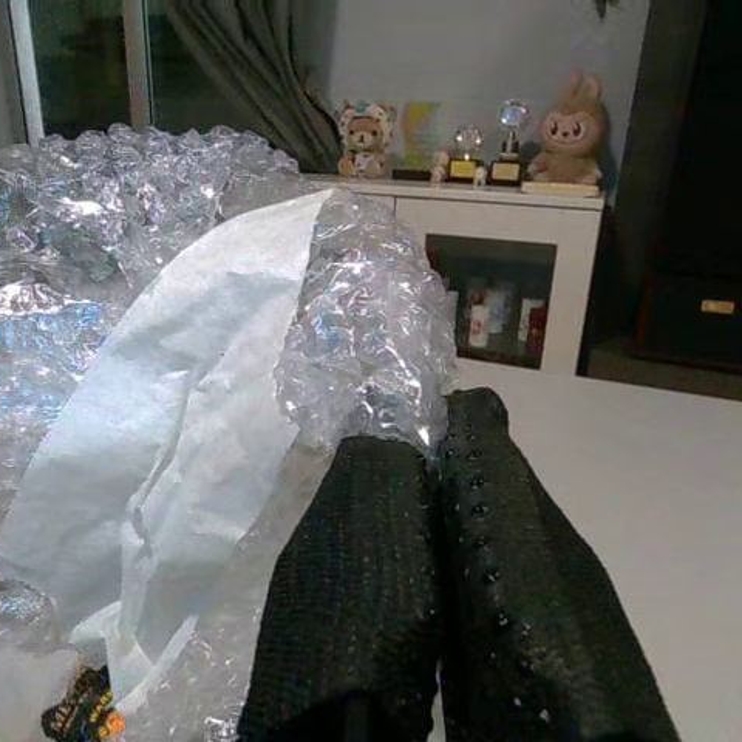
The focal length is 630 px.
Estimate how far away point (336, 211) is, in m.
0.120
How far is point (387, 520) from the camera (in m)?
0.065
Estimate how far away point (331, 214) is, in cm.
12.0
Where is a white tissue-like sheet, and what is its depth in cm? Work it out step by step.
Location: (153, 470)
Edge pixels: (61, 632), (315, 193)
Span in the image = √((315 − 61)² + (632 − 193)²) = 507 px
Actual span ≈ 9.8 cm
Distance from the camera = focal length × actual span / span in the image = 630 × 9.8 / 507 = 12.2 cm
